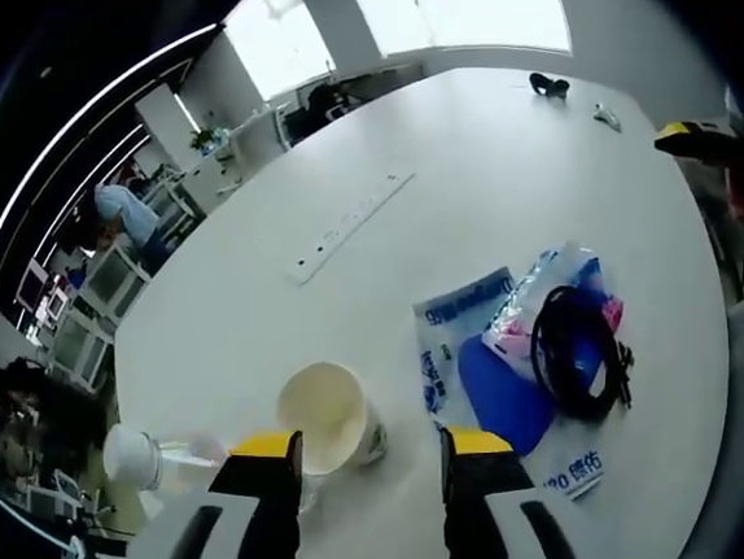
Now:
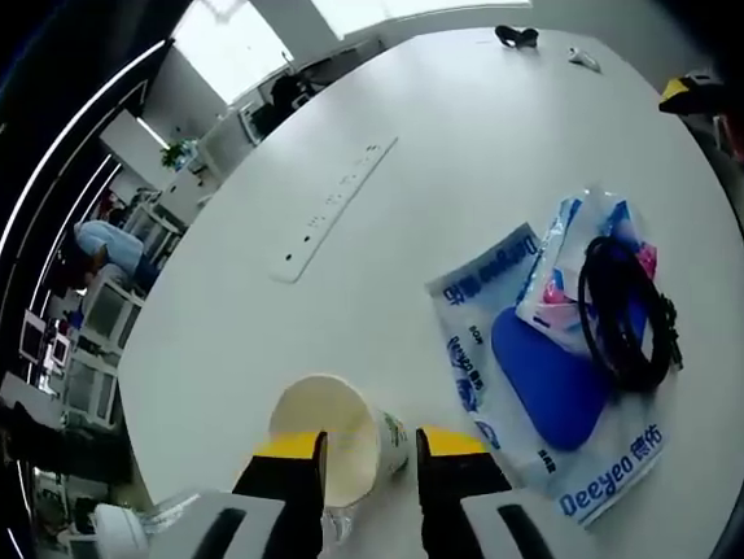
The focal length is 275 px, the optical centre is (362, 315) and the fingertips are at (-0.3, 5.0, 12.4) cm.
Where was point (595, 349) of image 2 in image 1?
[541, 378]
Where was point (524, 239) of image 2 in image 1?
[501, 280]
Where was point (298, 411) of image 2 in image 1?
[303, 394]
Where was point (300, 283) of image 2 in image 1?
[306, 287]
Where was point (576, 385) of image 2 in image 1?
[523, 406]
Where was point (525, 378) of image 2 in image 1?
[480, 393]
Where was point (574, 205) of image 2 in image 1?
[552, 256]
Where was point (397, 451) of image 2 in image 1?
[374, 443]
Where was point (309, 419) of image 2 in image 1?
[309, 404]
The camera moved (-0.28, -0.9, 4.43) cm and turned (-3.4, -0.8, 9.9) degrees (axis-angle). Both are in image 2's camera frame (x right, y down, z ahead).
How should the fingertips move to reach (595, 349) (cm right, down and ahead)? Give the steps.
Same point in image 1: (541, 378)
Lens distortion: too large to triangulate
Estimated depth ≈ 11.1 cm
Right of the camera ≈ 13.0 cm
Down from the camera ≈ 1.9 cm
From the fingertips = (right, down, depth) - fingertips = (13.0, 1.9, 11.1) - (-0.3, 5.0, 12.4) = (13.3, -3.1, -1.3) cm
If I closed now, would that point be between the fingertips? no
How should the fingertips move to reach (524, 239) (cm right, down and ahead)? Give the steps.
Same point in image 1: (501, 280)
Lens distortion: too large to triangulate
Estimated depth ≈ 18.6 cm
Right of the camera ≈ 13.0 cm
Down from the camera ≈ -6.1 cm
From the fingertips = (right, down, depth) - fingertips = (13.0, -6.1, 18.6) - (-0.3, 5.0, 12.4) = (13.3, -11.1, 6.2) cm
If I closed now, would that point be between the fingertips? no
